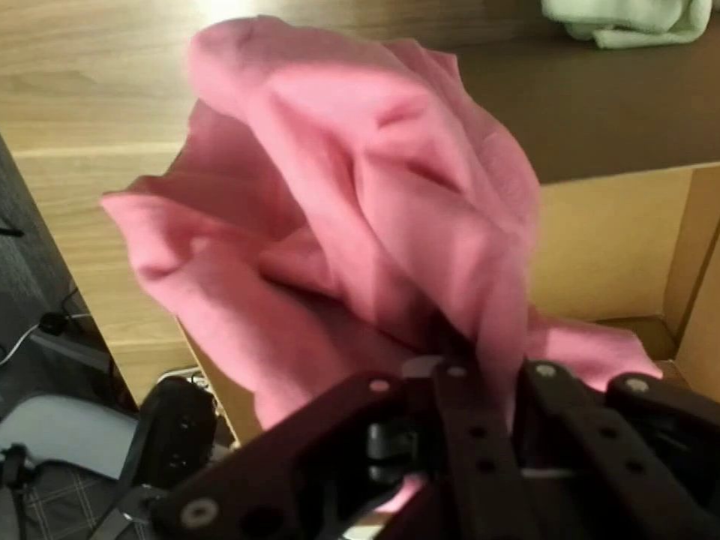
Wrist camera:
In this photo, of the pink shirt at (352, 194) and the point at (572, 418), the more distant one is the pink shirt at (352, 194).
